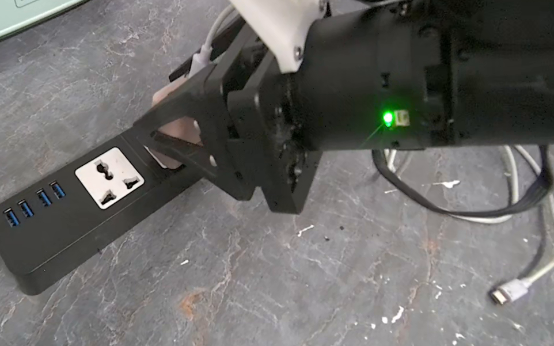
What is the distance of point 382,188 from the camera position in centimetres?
33.9

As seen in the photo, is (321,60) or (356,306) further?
(356,306)

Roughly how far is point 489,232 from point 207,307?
0.224 m

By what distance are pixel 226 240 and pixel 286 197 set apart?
102mm

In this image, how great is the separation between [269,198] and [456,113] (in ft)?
0.252

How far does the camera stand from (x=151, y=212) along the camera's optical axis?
258mm

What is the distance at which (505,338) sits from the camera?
11.79 inches

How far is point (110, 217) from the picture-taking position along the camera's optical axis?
0.723 feet

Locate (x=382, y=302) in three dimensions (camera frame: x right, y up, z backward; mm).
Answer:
(63, -79, -284)

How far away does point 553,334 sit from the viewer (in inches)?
12.32

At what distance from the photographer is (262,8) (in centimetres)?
15.7

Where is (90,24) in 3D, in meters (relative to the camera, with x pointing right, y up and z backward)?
(-0.181, 0.137, -0.344)

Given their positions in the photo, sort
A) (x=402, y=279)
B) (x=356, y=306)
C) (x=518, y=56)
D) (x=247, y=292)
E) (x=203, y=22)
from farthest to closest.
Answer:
1. (x=203, y=22)
2. (x=402, y=279)
3. (x=356, y=306)
4. (x=247, y=292)
5. (x=518, y=56)

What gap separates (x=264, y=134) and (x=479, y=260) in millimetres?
232

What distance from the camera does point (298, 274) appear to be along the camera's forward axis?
275 mm

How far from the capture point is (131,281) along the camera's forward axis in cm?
23.3

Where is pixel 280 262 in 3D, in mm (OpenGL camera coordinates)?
(-1, -57, -276)

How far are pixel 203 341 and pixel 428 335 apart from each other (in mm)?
144

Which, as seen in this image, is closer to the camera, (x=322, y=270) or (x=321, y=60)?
(x=321, y=60)

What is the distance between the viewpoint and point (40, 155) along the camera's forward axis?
25.5 centimetres

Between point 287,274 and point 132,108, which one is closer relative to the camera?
point 287,274

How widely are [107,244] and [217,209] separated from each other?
0.082 m

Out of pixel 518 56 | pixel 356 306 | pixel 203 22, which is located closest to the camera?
pixel 518 56
